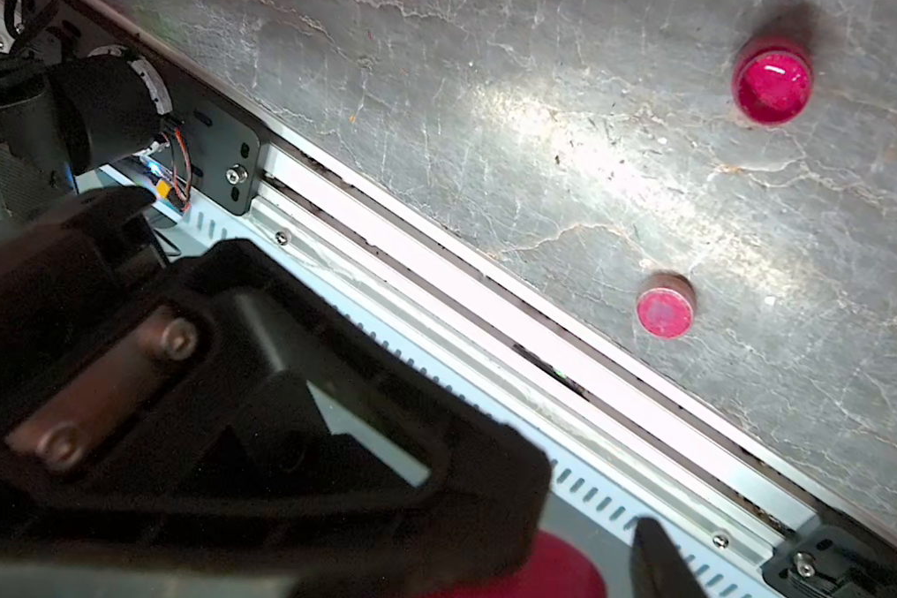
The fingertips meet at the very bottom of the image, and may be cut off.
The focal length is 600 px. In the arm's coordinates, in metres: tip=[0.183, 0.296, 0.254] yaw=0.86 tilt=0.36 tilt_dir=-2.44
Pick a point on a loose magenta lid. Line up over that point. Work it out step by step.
Loose magenta lid: pixel (662, 311)
Where the gripper would land: (677, 135)
Error right in the image ≈ 0.004 m
Error up in the image ≈ -0.093 m
Image right, in the arm's axes = (cos(yaw), sin(yaw)) = (cos(0.86), sin(0.86)) = (0.652, 0.758)
Image up, in the arm's axes = (-sin(yaw), cos(yaw)) = (-0.758, 0.652)
Move = error right × image right + error up × image up = 0.004 × (0.652, 0.758) + (-0.093) × (-0.758, 0.652) = (0.073, -0.058) m
Goal = tip + move = (0.183, 0.296) + (0.073, -0.058) = (0.256, 0.238) m
Length of the move = √(0.073² + (-0.058)²) = 0.093 m
Lined up to begin with (within 0.02 m)? 0.093 ≥ 0.02, so no
